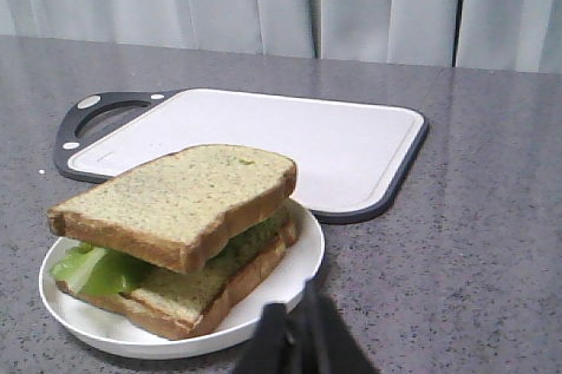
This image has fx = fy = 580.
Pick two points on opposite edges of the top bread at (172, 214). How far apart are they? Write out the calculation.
Real span ~ 13.9 cm
Edge pixels: (105, 247), (291, 159)
Apparent span = sqrt((291 - 105)**2 + (247 - 159)**2) = 206 px
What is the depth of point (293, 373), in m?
0.09
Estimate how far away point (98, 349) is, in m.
0.34
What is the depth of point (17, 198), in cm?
50.8
